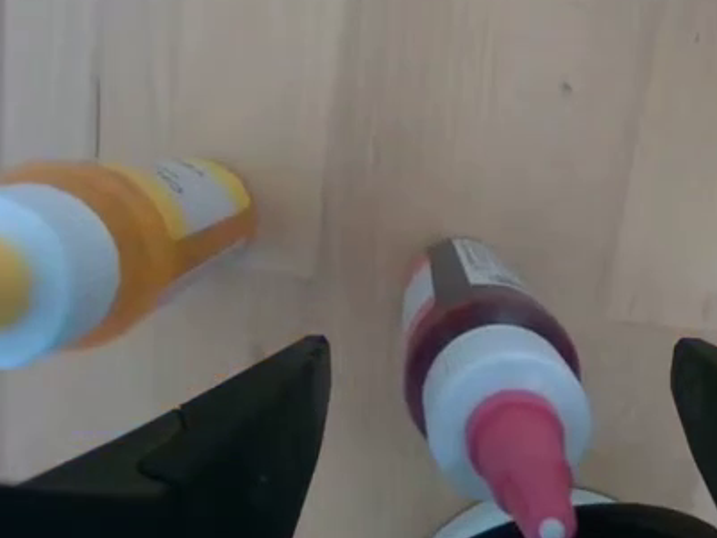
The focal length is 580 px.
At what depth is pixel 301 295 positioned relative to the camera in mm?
178

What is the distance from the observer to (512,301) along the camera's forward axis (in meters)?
0.106

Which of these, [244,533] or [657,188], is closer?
[244,533]

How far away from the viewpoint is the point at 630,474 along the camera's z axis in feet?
0.598

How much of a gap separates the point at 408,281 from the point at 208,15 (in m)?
0.093

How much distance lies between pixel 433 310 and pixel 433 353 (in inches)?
0.50

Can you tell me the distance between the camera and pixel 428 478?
0.612 ft

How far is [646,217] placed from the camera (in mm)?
167

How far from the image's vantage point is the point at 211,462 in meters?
0.066

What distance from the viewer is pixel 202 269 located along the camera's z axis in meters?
0.134

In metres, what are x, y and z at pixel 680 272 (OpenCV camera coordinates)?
(0.101, 0.001, 0.169)

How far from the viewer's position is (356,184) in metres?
0.171

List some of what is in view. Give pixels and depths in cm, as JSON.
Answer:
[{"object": "red bottle", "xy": [487, 365], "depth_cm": 8.8}, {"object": "orange bottle", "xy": [68, 251], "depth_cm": 8.9}]

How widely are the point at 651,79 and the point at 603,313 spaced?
72mm

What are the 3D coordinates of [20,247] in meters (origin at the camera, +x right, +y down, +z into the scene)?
(-0.046, -0.003, 0.086)

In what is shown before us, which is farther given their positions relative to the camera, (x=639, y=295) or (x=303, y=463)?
(x=639, y=295)

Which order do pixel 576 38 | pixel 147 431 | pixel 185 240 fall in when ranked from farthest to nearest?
pixel 576 38, pixel 185 240, pixel 147 431

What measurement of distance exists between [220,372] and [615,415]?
127mm
